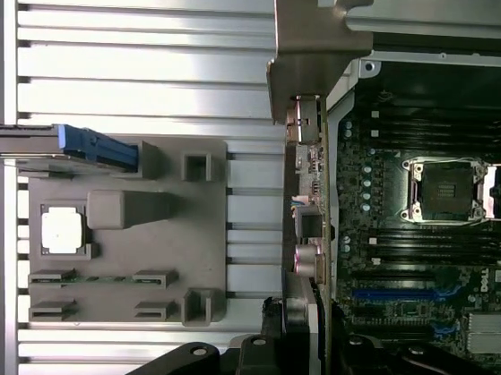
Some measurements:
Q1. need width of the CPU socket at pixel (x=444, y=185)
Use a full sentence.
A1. Width-wise, the CPU socket at pixel (x=444, y=185) comes in at 8.2 centimetres.

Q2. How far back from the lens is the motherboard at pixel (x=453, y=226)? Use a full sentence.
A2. The estimated depth of the motherboard at pixel (x=453, y=226) from the camera is 39.2 centimetres.

